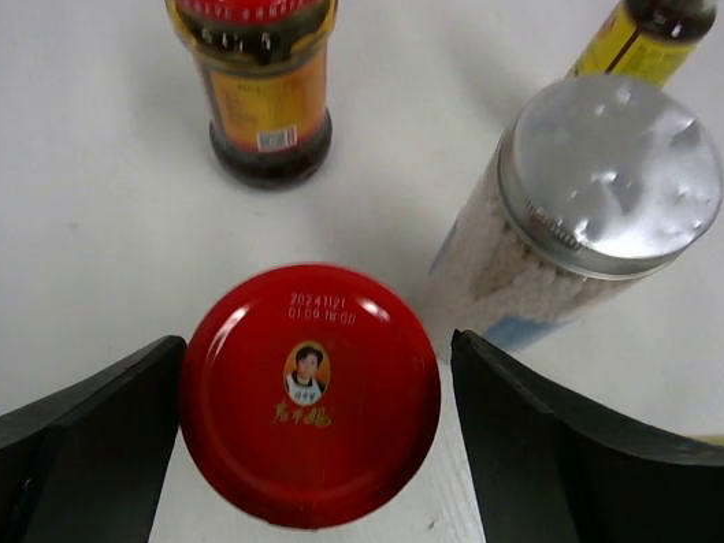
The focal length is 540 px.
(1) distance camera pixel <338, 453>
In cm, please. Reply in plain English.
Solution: Pixel <338, 453> sits 12.5 centimetres from the camera.
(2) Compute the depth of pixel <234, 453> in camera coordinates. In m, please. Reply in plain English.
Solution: The range from the camera to pixel <234, 453> is 0.123 metres.
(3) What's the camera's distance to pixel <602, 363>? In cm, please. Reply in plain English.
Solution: In camera coordinates, pixel <602, 363> has a depth of 28.1 centimetres.
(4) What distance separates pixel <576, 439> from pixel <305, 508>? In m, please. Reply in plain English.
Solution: Taking depth into account, pixel <576, 439> and pixel <305, 508> are 0.070 metres apart.
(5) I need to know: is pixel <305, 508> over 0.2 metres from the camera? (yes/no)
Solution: No.
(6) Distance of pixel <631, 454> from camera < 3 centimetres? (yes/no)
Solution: No.
